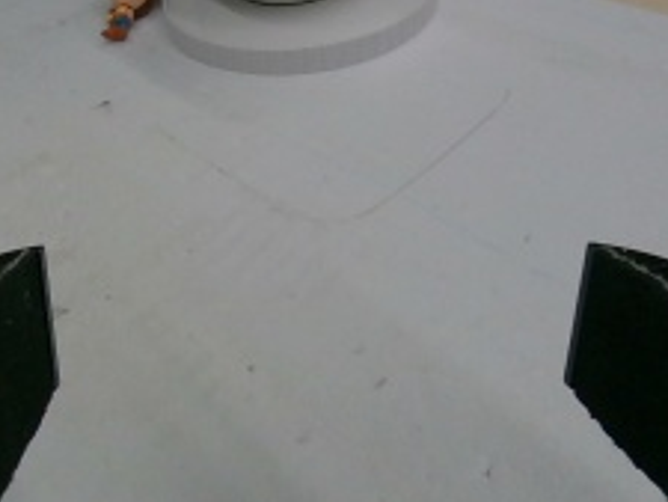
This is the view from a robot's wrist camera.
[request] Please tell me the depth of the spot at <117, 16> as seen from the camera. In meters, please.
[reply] around 0.385 m
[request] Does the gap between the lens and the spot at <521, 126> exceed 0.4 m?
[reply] no
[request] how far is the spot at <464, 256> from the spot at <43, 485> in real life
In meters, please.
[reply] around 0.170 m
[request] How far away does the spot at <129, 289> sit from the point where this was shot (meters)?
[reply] around 0.248 m
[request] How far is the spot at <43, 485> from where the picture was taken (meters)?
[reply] around 0.193 m
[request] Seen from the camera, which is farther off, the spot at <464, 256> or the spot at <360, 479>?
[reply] the spot at <464, 256>
